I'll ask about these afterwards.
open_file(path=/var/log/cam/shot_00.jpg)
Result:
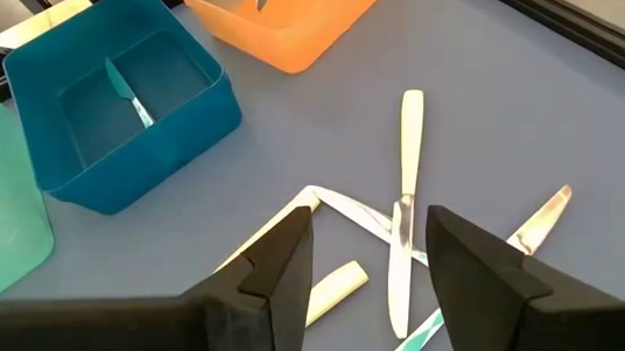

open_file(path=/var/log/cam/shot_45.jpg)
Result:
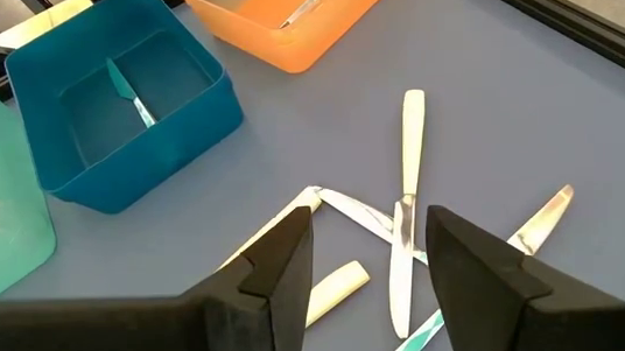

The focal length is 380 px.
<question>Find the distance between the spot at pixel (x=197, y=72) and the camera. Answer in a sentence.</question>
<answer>The distance between the lens and the spot at pixel (x=197, y=72) is 18.0 inches.</answer>
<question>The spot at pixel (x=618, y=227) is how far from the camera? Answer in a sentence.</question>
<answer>The spot at pixel (x=618, y=227) is at a depth of 10.1 inches.</answer>
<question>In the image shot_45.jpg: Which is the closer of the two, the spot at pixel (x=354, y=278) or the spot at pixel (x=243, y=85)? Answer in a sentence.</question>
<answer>When the spot at pixel (x=354, y=278) and the spot at pixel (x=243, y=85) are compared by distance to the camera, the closer is the spot at pixel (x=354, y=278).</answer>
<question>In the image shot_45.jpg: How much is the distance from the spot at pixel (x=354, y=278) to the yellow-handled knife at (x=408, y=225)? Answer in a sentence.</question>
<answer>The spot at pixel (x=354, y=278) and the yellow-handled knife at (x=408, y=225) are 2.3 inches apart.</answer>
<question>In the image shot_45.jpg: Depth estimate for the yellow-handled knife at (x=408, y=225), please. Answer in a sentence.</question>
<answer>The z-distance from the camera to the yellow-handled knife at (x=408, y=225) is 11.5 inches.</answer>
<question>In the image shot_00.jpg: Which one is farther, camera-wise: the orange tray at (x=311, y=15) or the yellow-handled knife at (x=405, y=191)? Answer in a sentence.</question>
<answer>Given the orange tray at (x=311, y=15) and the yellow-handled knife at (x=405, y=191), the farther one from the lens is the orange tray.</answer>
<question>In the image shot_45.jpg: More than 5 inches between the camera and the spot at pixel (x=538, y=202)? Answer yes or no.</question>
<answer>yes</answer>
